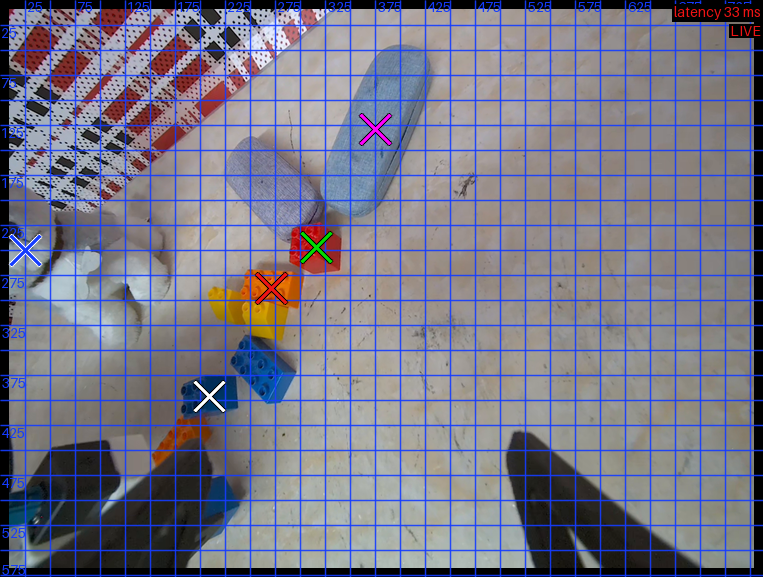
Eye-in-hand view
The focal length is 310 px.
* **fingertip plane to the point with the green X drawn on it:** 20.1 centimeters
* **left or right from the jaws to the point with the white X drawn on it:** left
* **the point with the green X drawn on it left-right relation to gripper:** left
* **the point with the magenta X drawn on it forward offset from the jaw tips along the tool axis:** 25.3 centimeters
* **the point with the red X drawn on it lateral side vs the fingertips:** left
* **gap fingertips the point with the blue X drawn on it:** 38.2 centimeters
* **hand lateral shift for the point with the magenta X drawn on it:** right 1.6 centimeters
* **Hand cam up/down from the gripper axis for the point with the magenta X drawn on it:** up
